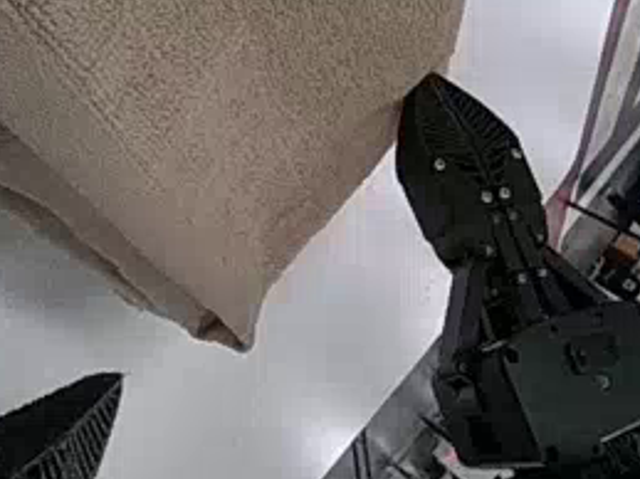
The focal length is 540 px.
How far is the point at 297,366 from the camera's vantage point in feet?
1.379

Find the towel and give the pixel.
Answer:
(216, 112)

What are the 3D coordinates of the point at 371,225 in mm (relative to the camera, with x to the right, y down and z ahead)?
(37, -10, 383)

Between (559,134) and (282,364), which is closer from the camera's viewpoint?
(282,364)

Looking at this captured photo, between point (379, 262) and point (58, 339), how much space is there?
260 millimetres

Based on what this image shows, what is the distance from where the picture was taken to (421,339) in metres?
0.647

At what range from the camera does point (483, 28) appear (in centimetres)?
34.6

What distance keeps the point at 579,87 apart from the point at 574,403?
0.486 meters

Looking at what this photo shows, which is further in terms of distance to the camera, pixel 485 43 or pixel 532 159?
pixel 532 159

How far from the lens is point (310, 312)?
383 millimetres

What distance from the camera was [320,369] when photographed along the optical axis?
45.5 centimetres

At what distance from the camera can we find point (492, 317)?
229 mm

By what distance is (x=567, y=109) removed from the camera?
58.7 cm

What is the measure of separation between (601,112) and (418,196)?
4501 millimetres

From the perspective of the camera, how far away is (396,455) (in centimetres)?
526.7

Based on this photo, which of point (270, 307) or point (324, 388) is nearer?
point (270, 307)

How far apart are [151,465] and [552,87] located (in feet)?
1.542

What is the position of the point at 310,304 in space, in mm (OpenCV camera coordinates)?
(-7, 46, 377)
